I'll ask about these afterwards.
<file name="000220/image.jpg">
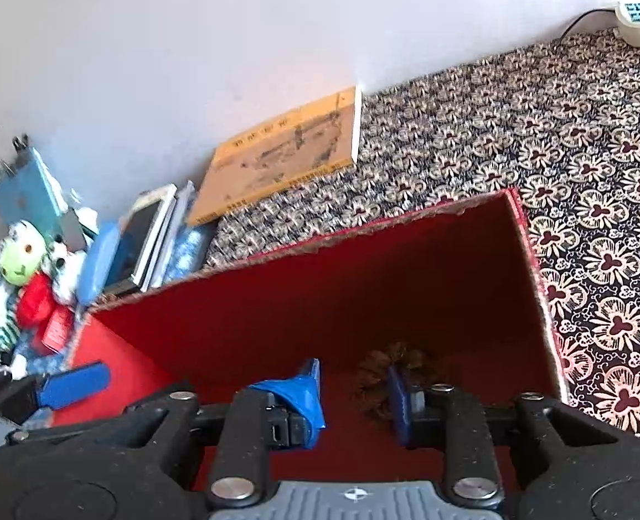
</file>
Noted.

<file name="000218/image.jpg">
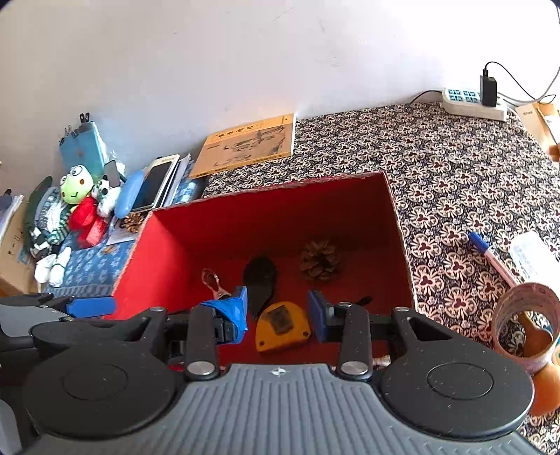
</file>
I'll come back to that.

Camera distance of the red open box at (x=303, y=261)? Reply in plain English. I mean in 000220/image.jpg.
About 0.20 meters.
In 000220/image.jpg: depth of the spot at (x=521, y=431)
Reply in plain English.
The camera is 0.07 meters from the spot at (x=521, y=431).
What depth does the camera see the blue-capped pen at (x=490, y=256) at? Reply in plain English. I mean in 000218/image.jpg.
0.24 meters.
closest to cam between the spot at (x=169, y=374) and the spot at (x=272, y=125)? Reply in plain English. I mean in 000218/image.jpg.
The spot at (x=169, y=374), it seems.
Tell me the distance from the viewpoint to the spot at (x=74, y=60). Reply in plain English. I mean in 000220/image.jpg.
The spot at (x=74, y=60) sits about 0.54 meters away.
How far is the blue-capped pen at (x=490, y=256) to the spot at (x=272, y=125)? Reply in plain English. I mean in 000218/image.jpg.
The distance is about 0.53 meters.
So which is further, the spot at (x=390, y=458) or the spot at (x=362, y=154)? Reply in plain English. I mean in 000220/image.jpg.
The spot at (x=362, y=154), I'd say.
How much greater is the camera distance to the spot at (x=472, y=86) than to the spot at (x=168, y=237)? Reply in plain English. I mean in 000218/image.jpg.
Looks like 0.12 meters.
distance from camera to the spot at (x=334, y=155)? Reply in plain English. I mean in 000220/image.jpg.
It's roughly 0.46 meters from the lens.
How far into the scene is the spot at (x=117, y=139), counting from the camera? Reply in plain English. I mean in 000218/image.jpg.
It's roughly 0.69 meters from the lens.
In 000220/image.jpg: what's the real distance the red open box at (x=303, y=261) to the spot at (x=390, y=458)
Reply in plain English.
I'd say 0.13 meters.
